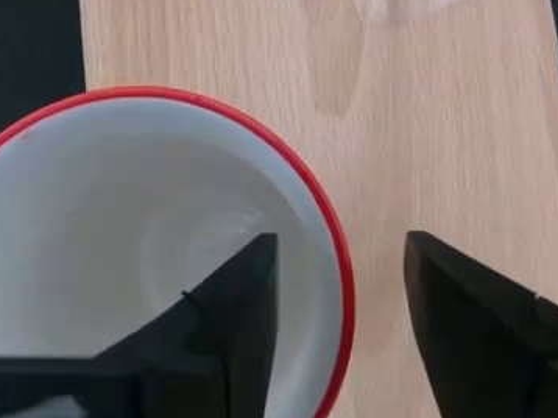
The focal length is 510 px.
The distance from the fingertips to the white mug at (102,240) is 7 centimeters.
